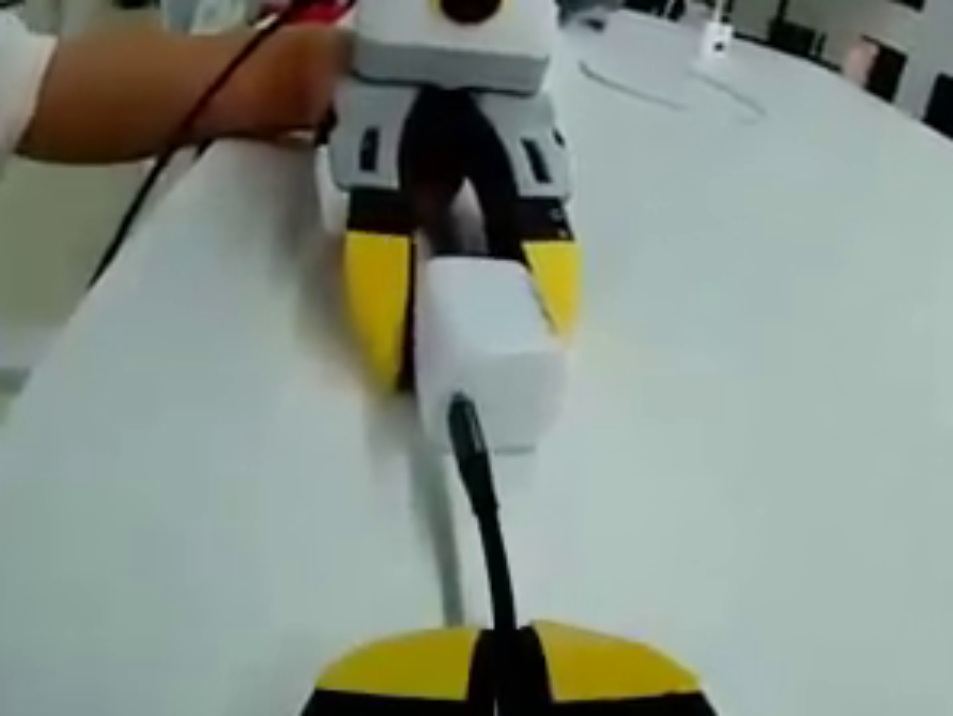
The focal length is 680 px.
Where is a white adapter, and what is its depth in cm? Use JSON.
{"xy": [486, 345], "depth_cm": 16.9}
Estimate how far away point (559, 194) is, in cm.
23.6
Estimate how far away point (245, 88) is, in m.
0.332
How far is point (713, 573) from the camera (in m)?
0.162
